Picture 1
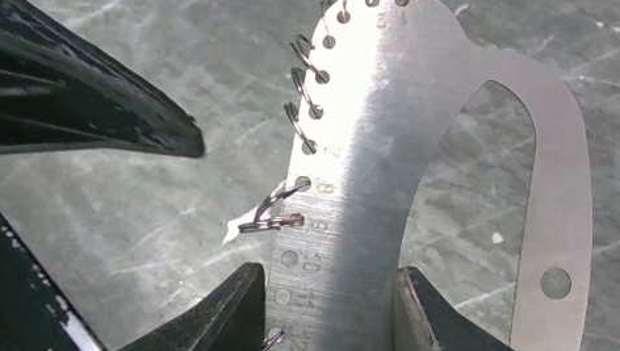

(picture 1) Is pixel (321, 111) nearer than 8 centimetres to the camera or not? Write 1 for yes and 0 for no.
0
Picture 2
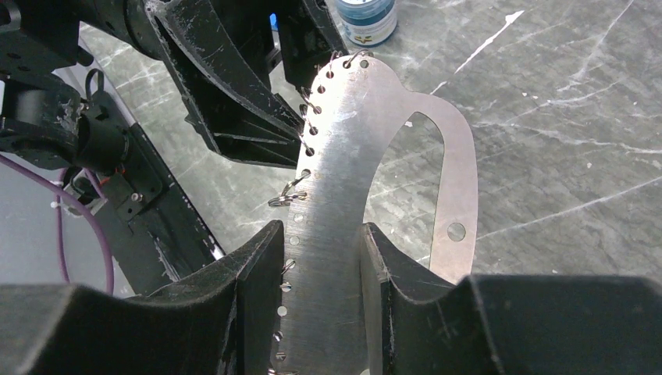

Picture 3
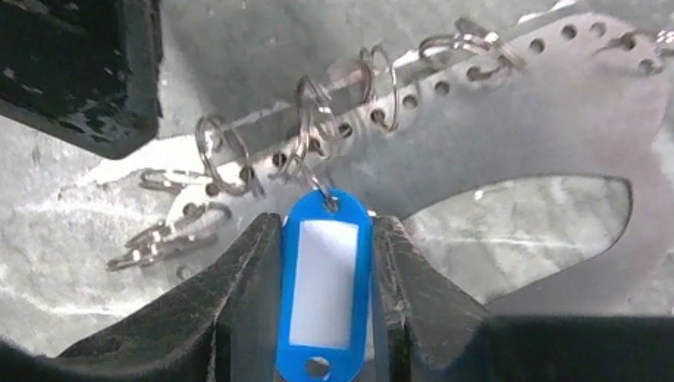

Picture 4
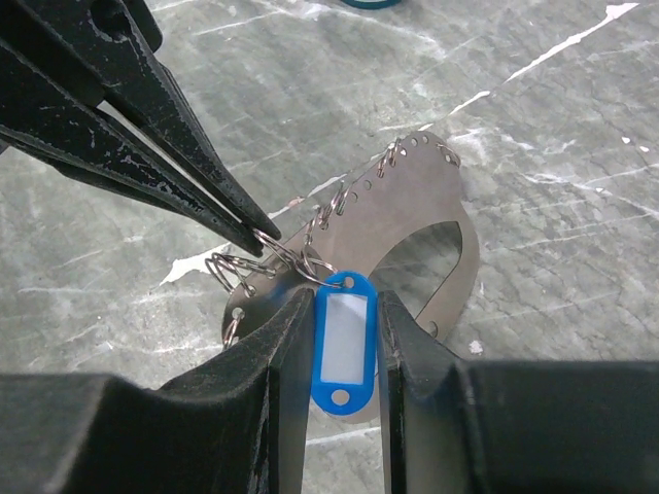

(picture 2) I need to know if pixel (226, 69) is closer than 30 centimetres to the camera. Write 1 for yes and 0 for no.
1
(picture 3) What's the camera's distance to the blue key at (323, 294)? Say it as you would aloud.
Fifteen centimetres.
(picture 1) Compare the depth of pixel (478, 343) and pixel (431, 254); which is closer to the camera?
Pixel (478, 343).
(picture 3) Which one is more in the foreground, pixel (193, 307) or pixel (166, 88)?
Pixel (193, 307).
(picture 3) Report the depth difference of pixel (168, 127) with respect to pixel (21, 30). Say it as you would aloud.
Eight centimetres.
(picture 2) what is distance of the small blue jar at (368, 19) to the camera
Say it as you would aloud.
Thirty-six centimetres.
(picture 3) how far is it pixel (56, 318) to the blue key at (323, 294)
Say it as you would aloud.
Eight centimetres.
